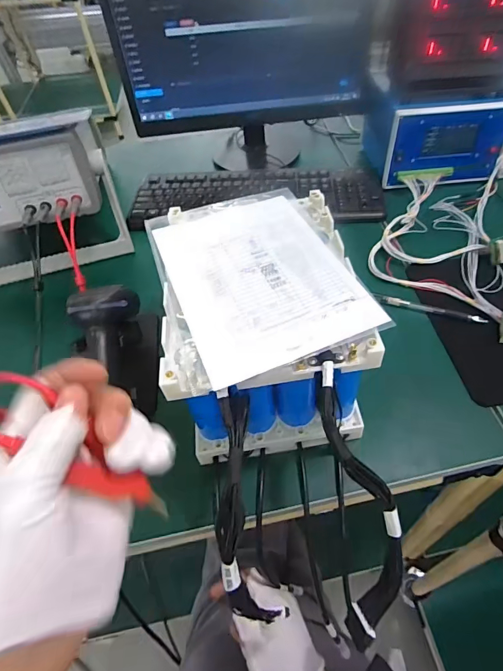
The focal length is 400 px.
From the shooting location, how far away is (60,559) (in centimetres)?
19.7

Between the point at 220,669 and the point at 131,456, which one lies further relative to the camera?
the point at 220,669

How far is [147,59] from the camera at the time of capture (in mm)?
653

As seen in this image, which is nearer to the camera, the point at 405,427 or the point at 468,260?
the point at 405,427

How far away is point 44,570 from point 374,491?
0.218 meters

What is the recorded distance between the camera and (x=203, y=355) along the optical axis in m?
0.317

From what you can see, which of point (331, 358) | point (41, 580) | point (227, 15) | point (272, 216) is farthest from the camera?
point (227, 15)

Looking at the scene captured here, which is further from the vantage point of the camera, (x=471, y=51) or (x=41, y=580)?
(x=471, y=51)

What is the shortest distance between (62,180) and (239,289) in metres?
0.336

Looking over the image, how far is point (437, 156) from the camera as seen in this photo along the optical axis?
64.2 cm

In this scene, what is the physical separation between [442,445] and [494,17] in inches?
23.60

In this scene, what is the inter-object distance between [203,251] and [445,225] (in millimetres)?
432

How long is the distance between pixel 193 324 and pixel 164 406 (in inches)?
7.60

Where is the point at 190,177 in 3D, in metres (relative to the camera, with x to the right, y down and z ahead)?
(-0.112, -0.296, 0.741)

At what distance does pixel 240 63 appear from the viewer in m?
0.688

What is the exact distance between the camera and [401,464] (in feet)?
1.469

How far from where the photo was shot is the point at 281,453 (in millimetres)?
434

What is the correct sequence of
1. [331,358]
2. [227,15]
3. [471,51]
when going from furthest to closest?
1. [227,15]
2. [471,51]
3. [331,358]

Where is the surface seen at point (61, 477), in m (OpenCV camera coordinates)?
(-0.090, 0.067, 0.206)

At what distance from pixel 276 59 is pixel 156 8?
0.213 metres

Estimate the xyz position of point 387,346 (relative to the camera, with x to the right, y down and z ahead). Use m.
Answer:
(0.171, 0.013, 0.491)

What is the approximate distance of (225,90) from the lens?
2.333 feet

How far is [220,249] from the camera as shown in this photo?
0.403 m
